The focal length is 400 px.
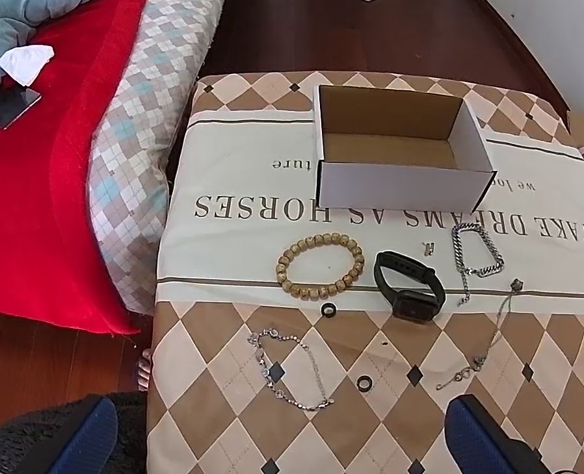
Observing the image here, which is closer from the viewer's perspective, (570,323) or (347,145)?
(570,323)

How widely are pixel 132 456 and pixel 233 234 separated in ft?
0.78

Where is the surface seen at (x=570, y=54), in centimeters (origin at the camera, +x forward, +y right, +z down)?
(108.3, 101.0, -69.9)

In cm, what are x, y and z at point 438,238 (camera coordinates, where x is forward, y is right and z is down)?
(39.8, 15.2, -0.1)

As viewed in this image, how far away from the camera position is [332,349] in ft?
1.10

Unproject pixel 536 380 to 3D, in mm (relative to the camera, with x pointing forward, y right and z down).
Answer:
(314, 238, 131)

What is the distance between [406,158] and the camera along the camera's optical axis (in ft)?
1.50

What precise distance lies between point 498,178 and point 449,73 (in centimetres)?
109.7

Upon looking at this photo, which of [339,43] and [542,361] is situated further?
[339,43]

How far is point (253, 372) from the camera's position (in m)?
0.32

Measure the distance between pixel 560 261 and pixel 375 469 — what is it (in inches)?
12.27

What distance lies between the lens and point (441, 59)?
139.0cm

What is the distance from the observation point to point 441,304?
1.128 ft

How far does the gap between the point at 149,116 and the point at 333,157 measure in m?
0.26

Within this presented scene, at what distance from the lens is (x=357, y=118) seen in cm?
45.7

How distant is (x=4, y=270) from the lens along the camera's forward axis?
49.6 centimetres

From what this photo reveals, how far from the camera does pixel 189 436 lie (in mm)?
293

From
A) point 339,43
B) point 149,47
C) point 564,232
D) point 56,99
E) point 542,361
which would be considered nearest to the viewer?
point 542,361

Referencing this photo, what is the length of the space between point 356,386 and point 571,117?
3.297 ft

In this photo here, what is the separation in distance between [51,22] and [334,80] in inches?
24.11

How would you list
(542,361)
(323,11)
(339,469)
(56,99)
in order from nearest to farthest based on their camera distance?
(339,469) → (542,361) → (56,99) → (323,11)

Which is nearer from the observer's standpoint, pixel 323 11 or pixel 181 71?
pixel 181 71

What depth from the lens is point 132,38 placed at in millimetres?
574
